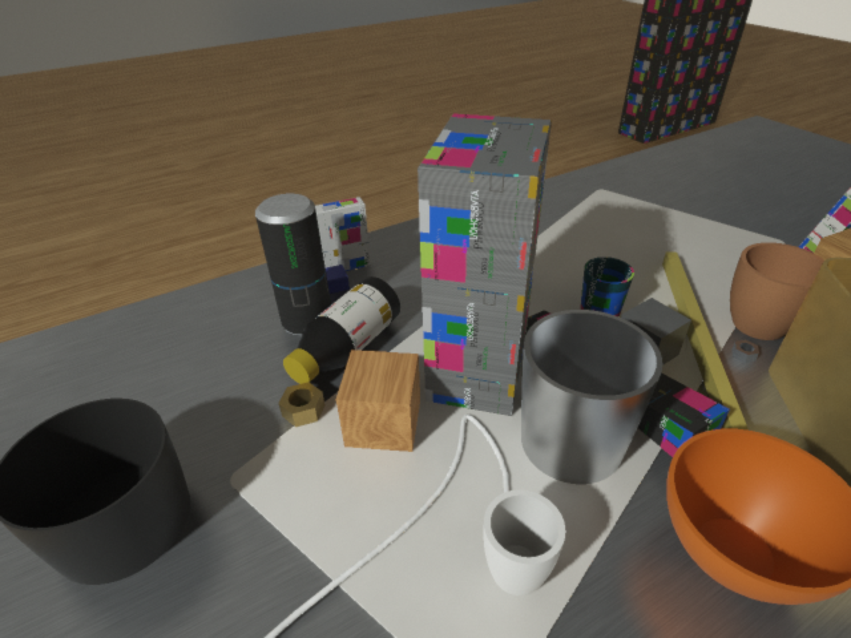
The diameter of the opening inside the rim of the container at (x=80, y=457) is 0.099 meters.
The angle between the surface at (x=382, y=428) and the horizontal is 90 deg.
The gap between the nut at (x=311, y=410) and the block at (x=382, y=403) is 0.027 meters.
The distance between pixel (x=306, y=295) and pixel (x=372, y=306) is 0.064 meters.
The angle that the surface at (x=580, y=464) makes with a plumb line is 4 deg.
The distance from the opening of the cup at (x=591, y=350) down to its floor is 0.090 meters.
